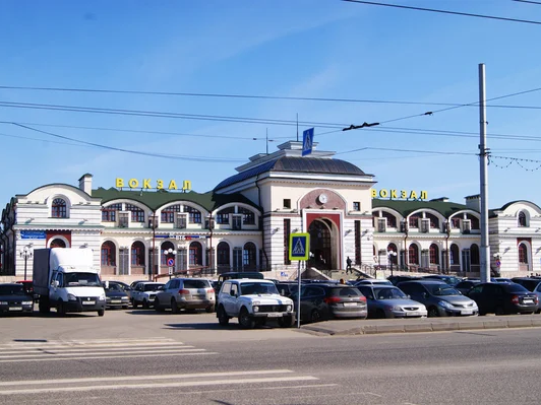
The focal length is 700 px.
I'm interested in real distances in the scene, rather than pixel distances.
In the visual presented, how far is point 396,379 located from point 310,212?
174ft

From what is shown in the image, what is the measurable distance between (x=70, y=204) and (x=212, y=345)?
4208 cm

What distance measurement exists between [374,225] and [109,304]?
38767mm

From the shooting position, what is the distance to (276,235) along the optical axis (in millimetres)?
64061

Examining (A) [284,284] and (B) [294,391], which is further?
(A) [284,284]

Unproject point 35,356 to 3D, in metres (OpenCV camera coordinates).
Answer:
(-5.18, 3.40, 15.53)

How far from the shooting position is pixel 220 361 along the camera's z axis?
47.8 ft

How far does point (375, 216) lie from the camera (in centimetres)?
7069

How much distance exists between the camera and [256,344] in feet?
60.1

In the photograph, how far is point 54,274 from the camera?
3207 cm

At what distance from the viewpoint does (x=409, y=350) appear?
16.1 m

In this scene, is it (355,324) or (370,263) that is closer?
(355,324)

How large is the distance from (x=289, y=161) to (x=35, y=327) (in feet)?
142

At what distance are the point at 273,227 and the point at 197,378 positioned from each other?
169ft

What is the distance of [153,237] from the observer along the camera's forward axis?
60590 mm

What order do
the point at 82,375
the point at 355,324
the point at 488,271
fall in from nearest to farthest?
the point at 82,375 → the point at 355,324 → the point at 488,271

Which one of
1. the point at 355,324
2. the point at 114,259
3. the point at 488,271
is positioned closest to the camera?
the point at 355,324

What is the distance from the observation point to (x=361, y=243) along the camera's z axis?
218ft

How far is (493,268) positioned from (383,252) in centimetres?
1172

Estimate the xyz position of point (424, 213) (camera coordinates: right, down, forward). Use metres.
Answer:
(16.00, 1.16, 72.76)

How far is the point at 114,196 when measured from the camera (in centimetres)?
6173

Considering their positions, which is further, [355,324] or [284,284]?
[284,284]

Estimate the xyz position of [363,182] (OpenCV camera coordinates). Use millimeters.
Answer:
(8884, -1941, 66964)
